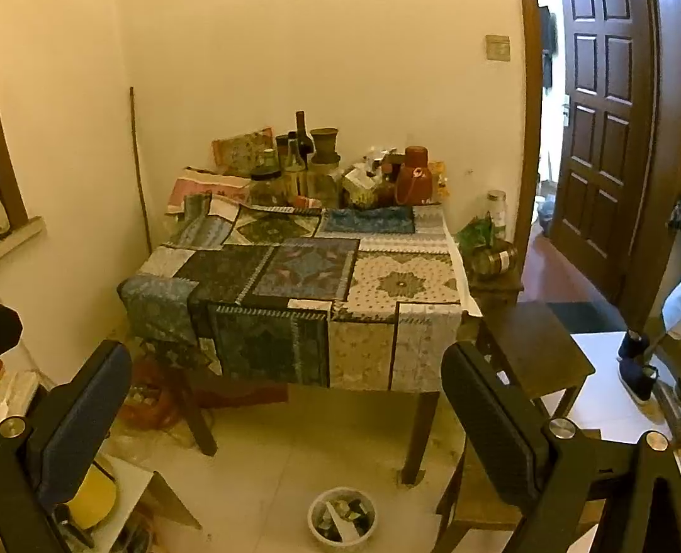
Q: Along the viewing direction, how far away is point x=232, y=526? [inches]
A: around 36.8 inches
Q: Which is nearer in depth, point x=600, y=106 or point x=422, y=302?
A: point x=422, y=302
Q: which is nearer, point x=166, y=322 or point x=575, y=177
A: point x=166, y=322
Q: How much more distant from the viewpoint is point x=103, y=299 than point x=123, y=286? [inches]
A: around 17.9 inches
